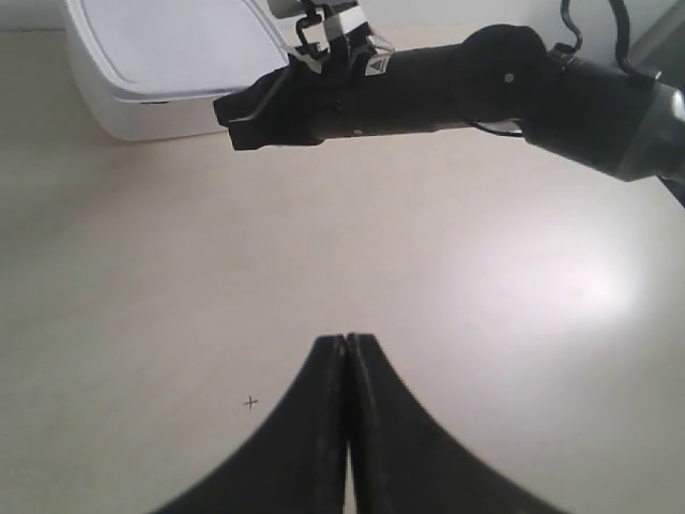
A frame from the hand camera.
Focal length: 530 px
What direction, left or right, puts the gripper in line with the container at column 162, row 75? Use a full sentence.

In this image, the container at column 162, row 75 sits on the gripper's left.

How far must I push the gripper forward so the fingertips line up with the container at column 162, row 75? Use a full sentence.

To be level with the container at column 162, row 75, the gripper must still advance 35.0 cm.

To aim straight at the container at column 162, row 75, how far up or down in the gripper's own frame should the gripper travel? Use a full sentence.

In the gripper frame, the vertical correction needed to align with the container at column 162, row 75 is 4.1 cm up.

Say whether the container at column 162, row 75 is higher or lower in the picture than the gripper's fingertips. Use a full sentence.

The container at column 162, row 75 is higher in the picture.

